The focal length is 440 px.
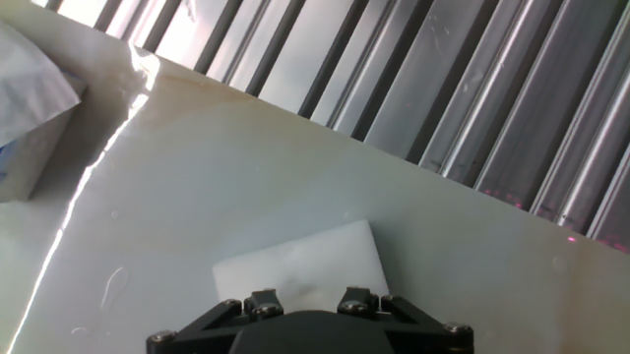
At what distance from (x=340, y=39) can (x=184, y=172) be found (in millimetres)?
141

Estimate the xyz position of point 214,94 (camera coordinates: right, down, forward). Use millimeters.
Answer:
(-72, -54, 309)

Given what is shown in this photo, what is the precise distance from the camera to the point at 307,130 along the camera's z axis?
30.4 cm

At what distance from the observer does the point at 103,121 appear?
31.3 centimetres

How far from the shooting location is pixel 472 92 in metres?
0.300

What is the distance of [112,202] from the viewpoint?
30.9 centimetres

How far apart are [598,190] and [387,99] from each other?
0.489 feet

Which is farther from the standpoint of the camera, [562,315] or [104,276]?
[104,276]

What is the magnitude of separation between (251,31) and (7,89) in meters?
0.155

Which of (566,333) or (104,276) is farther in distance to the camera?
(104,276)

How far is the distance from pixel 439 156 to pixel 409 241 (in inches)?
2.36

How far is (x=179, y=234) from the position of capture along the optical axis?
11.98 inches

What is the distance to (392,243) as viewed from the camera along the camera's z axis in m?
0.295

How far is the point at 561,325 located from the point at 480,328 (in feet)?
0.166

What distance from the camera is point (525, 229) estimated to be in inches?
11.42

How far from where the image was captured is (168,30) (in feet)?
1.036

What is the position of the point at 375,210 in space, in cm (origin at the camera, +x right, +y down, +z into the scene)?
(3.9, 2.5, 29.7)

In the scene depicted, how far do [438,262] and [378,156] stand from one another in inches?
3.13

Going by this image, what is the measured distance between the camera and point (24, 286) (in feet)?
1.014

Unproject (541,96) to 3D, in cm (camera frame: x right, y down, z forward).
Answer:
(14.9, -5.1, 29.7)
